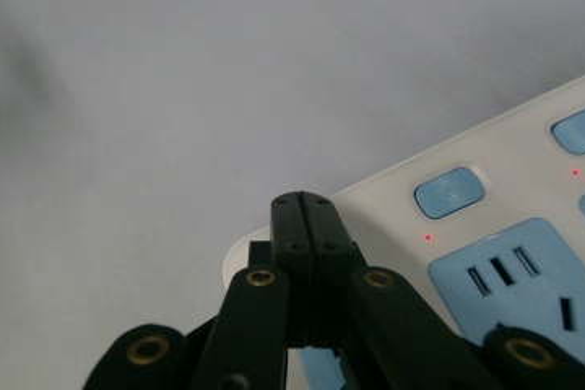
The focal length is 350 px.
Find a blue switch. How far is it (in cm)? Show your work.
Pixel: (454, 190)
Opposite edges: (420, 206), (478, 180)
Size in pixels = sqrt((478 - 420)^2 + (206 - 180)^2) = 64 px
Actual size: about 1.8 cm
Distance = focal length * actual size / size in pixels = 350 * 1.8 / 64 = 9.8 cm
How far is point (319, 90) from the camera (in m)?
0.16
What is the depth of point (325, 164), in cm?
14.8
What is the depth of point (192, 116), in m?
0.18
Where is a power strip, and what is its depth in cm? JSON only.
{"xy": [480, 216], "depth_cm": 9.8}
